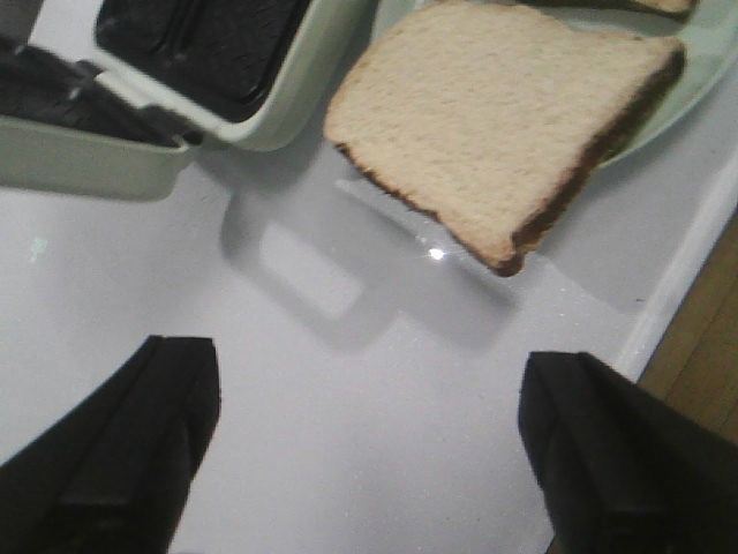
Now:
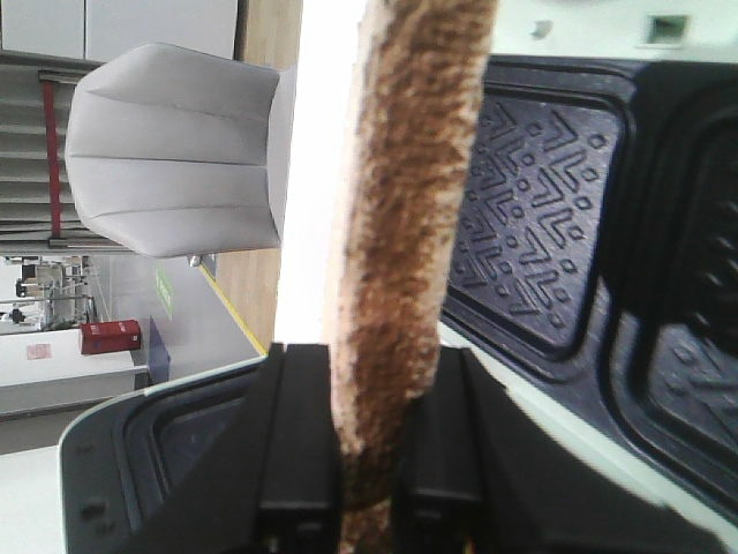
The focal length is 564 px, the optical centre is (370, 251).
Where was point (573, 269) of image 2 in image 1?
out of view
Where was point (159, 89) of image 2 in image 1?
out of view
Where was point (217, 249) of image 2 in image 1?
out of view
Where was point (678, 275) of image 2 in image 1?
out of view
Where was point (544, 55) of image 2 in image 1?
out of view
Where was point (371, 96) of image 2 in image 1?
out of view
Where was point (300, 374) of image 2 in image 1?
on the gripper
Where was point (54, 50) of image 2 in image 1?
out of view
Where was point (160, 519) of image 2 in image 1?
on the gripper
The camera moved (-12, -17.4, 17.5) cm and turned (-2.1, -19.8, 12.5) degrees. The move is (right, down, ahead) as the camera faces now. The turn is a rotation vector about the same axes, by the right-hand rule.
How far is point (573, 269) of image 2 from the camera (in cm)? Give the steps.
In image 1: out of view, so can't triangulate
Depth: about 23.2 cm
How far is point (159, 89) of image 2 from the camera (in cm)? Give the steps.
In image 1: out of view, so can't triangulate
Depth: about 129.8 cm
